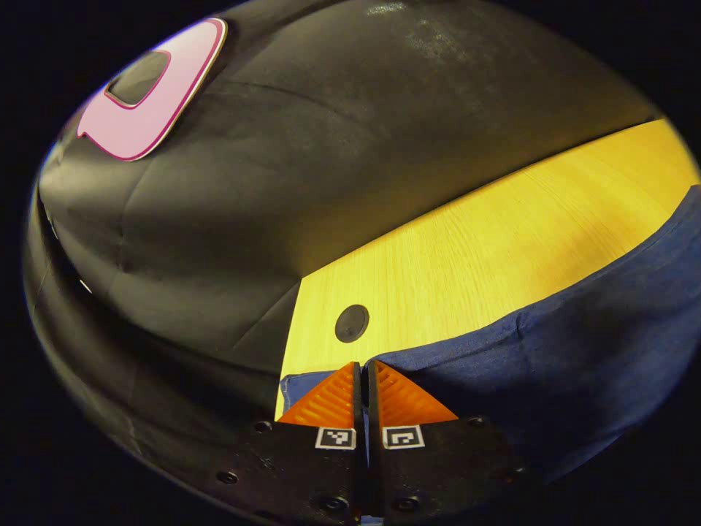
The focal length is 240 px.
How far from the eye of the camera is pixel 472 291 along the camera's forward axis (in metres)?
0.182

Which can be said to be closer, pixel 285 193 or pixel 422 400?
pixel 422 400

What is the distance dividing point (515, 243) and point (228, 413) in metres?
0.712

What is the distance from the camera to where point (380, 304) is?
0.826 ft

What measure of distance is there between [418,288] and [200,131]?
30.6cm

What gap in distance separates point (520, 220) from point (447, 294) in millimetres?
113

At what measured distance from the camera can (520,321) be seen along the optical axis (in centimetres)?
12.9

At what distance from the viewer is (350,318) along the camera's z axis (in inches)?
10.69

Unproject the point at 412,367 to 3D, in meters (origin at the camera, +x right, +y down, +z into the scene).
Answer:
(0.049, 0.094, 0.165)

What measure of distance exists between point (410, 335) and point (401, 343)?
0.039ft

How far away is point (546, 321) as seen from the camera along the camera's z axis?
0.114 meters

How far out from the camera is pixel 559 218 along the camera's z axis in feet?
0.482

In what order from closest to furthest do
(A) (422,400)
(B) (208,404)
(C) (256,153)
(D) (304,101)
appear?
(A) (422,400) → (D) (304,101) → (C) (256,153) → (B) (208,404)

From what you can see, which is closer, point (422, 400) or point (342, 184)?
point (422, 400)

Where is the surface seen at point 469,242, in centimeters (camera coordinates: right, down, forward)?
(12.0, -2.5, 21.3)

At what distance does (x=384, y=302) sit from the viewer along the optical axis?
0.250 metres

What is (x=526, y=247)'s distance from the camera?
0.164m

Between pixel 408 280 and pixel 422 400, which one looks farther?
pixel 408 280

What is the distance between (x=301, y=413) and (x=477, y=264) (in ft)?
0.635

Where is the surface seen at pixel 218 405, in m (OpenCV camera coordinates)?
(-0.351, 0.412, 0.423)

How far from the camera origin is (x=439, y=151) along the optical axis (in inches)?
7.96

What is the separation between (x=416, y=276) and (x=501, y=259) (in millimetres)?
91

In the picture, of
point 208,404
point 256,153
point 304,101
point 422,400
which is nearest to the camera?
point 422,400
